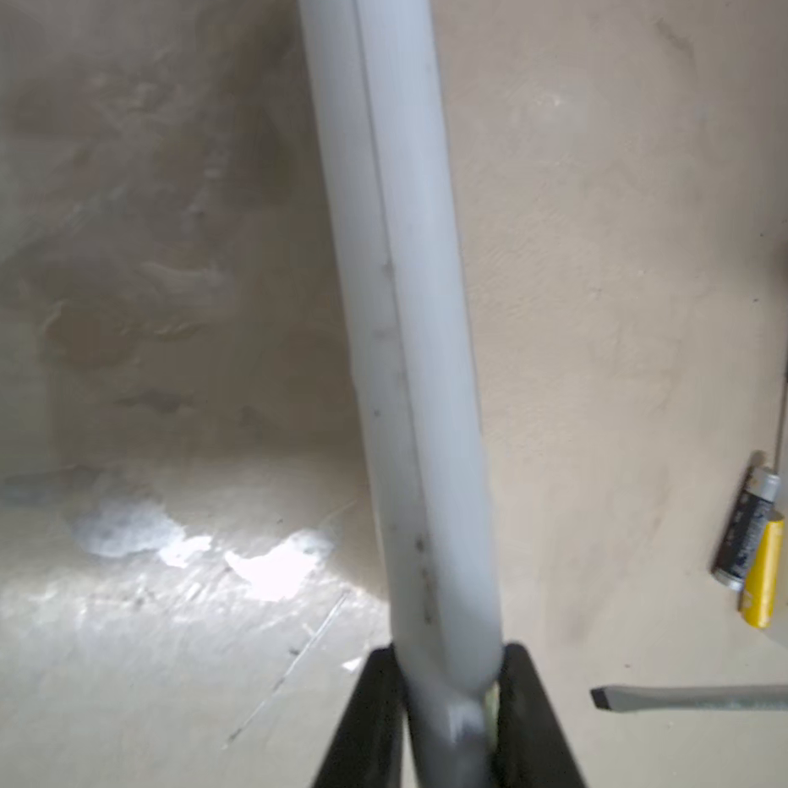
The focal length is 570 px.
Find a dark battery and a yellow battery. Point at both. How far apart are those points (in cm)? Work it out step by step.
Dark battery: at (741, 544), depth ~ 20.5 cm
Yellow battery: at (757, 599), depth ~ 21.6 cm
Offset across the image ~ 2.7 cm
Depth offset = 21.6 - 20.5 = 1.1 cm
Distance = sqrt(offset across the image**2 + depth offset**2) = sqrt(2.7**2 + 1.1**2) = 2.9 cm
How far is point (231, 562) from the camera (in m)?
0.13
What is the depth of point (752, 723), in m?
0.25
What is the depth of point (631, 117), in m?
0.15
